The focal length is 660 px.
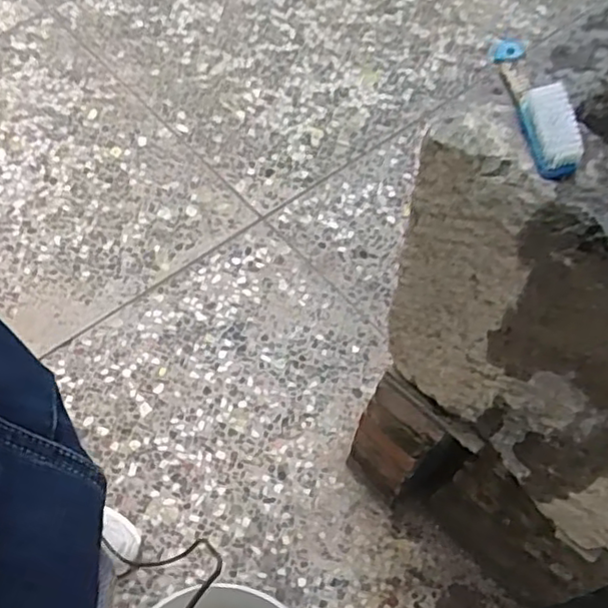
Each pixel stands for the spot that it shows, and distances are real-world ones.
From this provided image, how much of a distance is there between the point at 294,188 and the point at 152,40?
619 mm

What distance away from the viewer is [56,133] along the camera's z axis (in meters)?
1.65

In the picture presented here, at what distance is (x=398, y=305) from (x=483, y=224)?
188 mm

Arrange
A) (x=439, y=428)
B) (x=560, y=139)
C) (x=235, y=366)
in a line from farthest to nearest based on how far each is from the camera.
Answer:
(x=235, y=366) → (x=439, y=428) → (x=560, y=139)

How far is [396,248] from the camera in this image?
1.50m

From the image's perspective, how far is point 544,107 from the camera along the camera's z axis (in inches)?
23.78

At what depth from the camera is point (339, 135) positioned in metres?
1.69

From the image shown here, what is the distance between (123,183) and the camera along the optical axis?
155.9cm

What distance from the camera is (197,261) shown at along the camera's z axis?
143.8 cm

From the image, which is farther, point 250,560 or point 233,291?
point 233,291

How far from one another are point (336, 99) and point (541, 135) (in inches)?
48.22

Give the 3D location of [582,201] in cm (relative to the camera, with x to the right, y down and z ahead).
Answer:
(21.4, -7.0, 59.3)

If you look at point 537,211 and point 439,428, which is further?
point 439,428

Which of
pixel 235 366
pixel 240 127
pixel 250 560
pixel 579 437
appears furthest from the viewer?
pixel 240 127

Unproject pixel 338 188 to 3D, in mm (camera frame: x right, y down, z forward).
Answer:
(62, -231, 1586)

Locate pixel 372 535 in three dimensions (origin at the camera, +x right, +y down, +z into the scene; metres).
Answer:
(0.118, 0.402, 1.110)

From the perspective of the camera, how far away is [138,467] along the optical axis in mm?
1153

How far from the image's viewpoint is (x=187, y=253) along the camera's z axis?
1.45 metres

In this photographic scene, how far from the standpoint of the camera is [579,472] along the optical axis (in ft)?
2.33

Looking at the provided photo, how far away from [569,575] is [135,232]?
1.07 metres

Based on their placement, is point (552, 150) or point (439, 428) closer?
point (552, 150)

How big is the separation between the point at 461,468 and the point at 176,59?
131.8 cm

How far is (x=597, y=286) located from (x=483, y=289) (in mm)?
119
